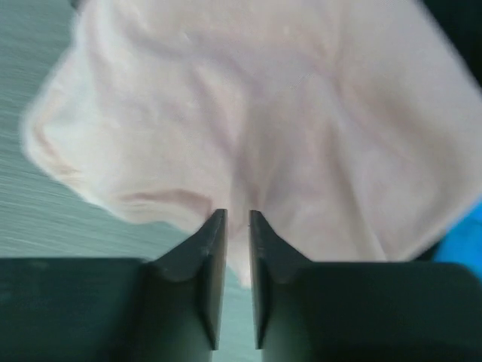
Operator: Is it a move to the right to line the TCP up with the pink cloth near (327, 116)?
Options: No | Yes
Robot: Yes
Operator: distance from camera to the pink cloth?
Options: 154 mm | 80 mm | 22 mm | 42 mm
Robot: 154 mm
